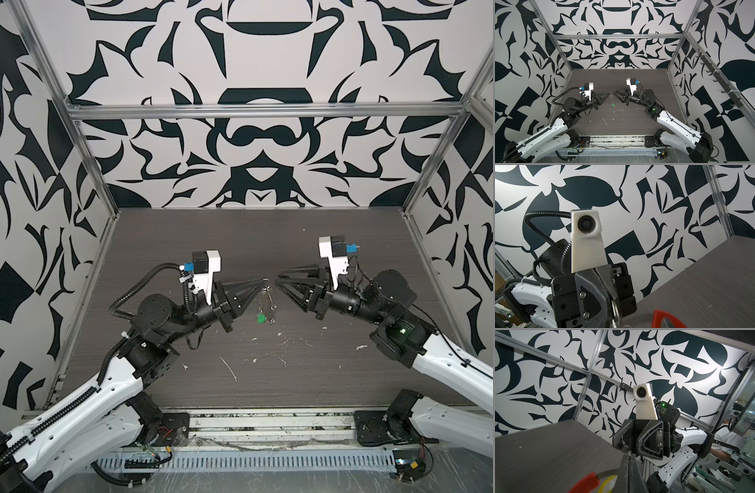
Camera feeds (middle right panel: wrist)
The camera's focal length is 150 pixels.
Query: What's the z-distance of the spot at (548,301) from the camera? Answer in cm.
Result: 35.1
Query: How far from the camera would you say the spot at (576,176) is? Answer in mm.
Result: 628
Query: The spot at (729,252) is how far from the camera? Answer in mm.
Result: 649
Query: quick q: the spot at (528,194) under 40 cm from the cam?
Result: no
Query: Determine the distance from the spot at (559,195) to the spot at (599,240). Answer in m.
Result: 0.535
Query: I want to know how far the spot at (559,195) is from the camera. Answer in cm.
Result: 63.5
